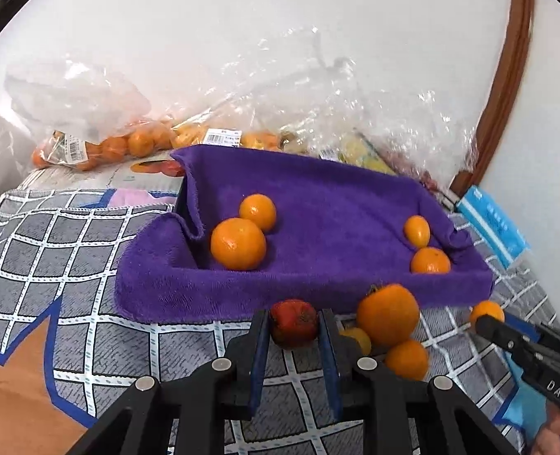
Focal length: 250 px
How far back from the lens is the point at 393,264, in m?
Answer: 0.235
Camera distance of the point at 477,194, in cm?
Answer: 35.2
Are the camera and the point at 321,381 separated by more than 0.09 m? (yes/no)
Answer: yes
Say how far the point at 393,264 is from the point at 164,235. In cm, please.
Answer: 20.8
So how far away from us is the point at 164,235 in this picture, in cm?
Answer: 15.1
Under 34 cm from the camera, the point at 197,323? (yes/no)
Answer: yes
